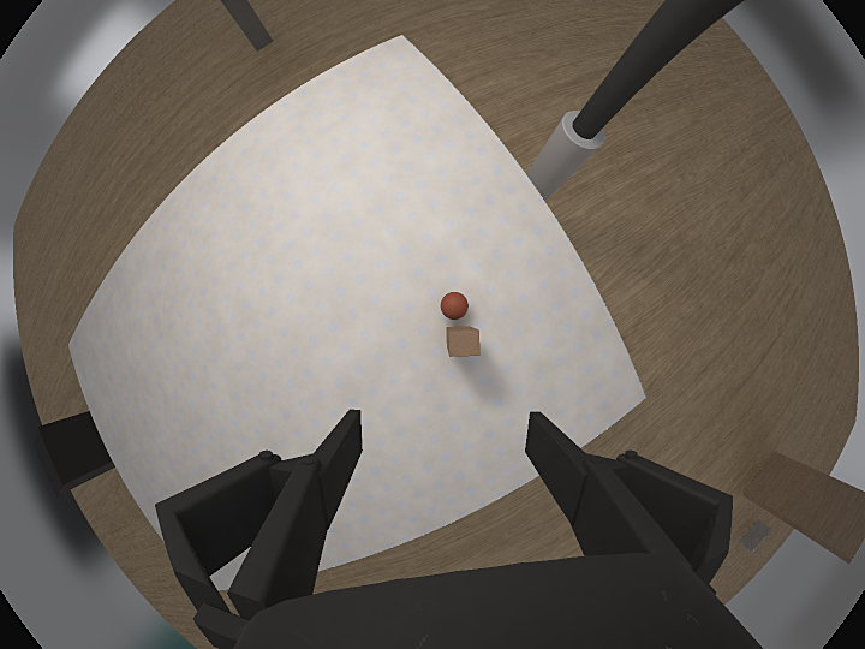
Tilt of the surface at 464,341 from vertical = 90°
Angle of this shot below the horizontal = 88°
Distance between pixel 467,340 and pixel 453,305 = 3.4 inches
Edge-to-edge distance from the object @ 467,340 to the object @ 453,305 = 0.4 inches
